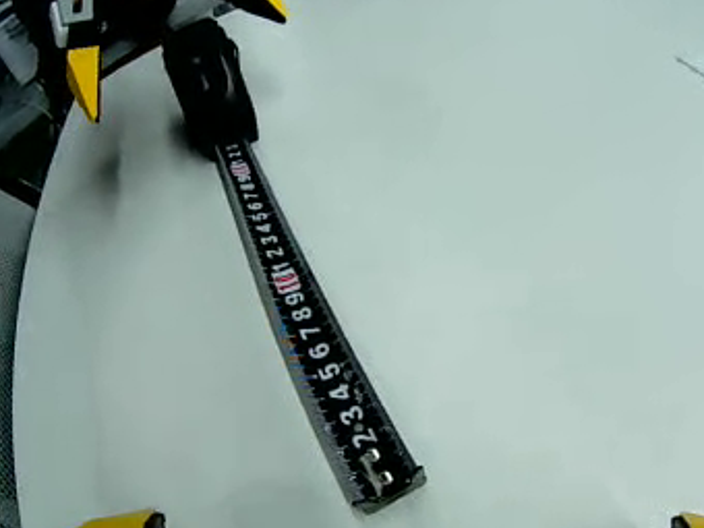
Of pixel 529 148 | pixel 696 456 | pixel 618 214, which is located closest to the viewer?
pixel 696 456

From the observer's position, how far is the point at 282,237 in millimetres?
211

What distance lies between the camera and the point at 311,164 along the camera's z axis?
247 mm

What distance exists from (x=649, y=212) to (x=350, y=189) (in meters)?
0.154

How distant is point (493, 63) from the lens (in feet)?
0.918

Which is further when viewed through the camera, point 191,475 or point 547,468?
point 191,475

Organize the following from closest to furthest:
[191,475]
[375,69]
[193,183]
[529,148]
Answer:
[191,475]
[529,148]
[193,183]
[375,69]

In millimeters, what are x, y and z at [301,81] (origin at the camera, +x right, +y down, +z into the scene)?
(-42, -138, 311)

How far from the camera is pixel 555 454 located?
0.130 metres

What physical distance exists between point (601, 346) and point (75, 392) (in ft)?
0.829

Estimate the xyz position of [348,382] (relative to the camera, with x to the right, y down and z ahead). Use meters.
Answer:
(-0.002, 0.043, 0.156)

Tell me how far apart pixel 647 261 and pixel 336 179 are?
0.533 ft

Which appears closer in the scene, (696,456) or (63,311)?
(696,456)

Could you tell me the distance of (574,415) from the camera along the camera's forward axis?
136 mm

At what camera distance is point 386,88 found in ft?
0.922

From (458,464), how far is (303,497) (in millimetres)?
58

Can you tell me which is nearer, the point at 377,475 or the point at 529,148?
the point at 377,475

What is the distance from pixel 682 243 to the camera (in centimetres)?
16.5

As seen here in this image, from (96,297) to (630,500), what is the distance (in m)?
0.281

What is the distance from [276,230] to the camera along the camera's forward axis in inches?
8.44

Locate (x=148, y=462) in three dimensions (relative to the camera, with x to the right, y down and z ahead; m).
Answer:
(-0.092, 0.083, 0.162)

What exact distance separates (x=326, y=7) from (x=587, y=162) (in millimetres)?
340

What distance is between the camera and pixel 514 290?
172mm
